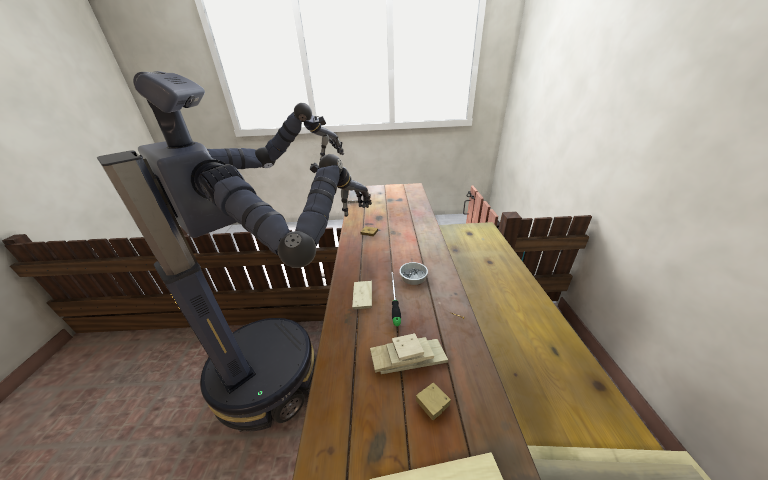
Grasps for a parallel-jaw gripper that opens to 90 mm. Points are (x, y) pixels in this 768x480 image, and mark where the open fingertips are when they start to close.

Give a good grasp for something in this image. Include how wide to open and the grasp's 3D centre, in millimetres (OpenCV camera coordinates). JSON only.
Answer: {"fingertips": [[416, 412], [440, 385]], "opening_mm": 83, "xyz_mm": [98, 346, 606]}

